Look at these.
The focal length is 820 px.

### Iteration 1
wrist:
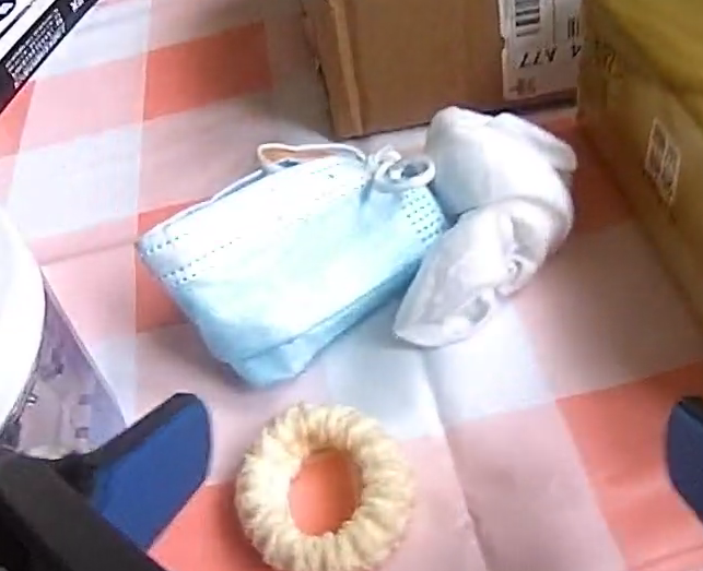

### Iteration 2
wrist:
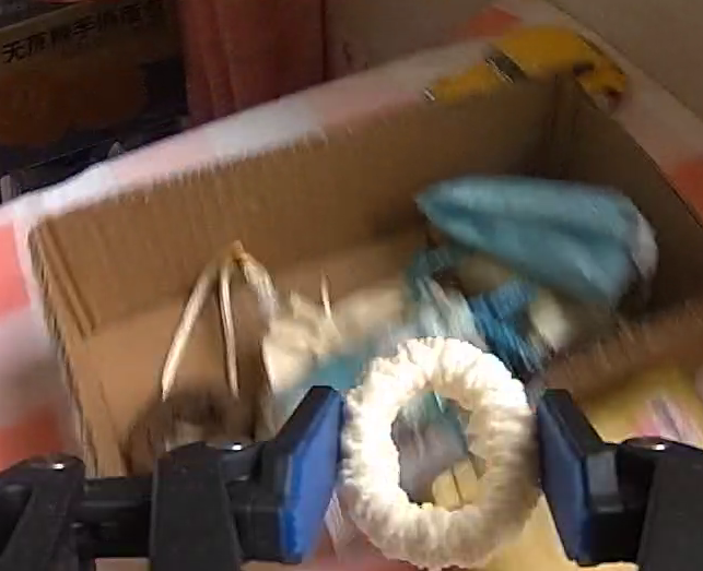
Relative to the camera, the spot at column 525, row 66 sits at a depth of 38.9 centimeters.
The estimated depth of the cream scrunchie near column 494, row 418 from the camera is 13.9 centimeters.
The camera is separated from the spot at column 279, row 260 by 34.0 centimeters.
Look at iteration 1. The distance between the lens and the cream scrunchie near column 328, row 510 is 19.2 centimeters.
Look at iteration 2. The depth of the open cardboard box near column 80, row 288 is 31.4 centimeters.
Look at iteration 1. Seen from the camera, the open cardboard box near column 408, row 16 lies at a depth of 25.0 centimeters.
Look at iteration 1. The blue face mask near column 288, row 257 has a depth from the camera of 21.0 centimeters.
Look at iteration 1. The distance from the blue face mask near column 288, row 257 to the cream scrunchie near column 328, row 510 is 6.5 centimeters.
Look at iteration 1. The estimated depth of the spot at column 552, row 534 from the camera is 18.0 centimeters.
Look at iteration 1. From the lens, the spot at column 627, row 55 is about 21.7 centimeters away.
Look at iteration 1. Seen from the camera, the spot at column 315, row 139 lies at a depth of 29.2 centimeters.
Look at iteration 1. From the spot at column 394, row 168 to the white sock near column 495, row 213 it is 3.4 centimeters.
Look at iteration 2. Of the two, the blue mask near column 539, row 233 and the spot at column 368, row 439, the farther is the blue mask near column 539, row 233.
